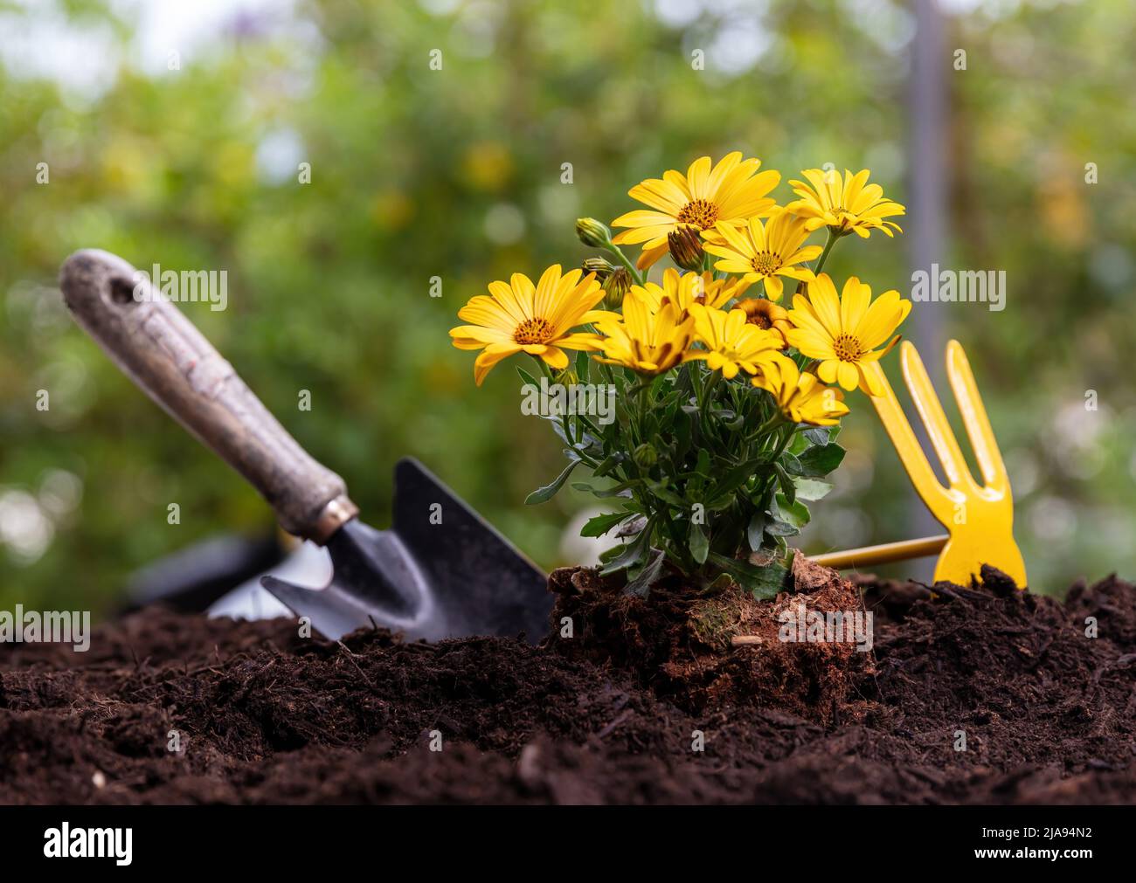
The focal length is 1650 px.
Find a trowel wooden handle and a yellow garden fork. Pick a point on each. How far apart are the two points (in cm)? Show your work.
Trowel wooden handle: at (200, 390), depth ~ 62.6 cm
Yellow garden fork: at (961, 495), depth ~ 60.8 cm
Offset across the image ~ 28.6 cm
Depth offset = 62.6 - 60.8 = 1.8 cm
Distance = sqrt(offset across the image**2 + depth offset**2) = sqrt(28.6**2 + 1.8**2) = 28.7 cm
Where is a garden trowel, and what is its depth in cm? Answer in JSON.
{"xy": [309, 495], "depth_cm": 64.5}
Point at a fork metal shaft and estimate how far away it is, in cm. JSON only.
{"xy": [882, 553], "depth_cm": 58.8}
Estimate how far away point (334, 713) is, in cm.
50.9
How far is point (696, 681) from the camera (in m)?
0.503
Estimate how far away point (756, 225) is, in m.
0.504
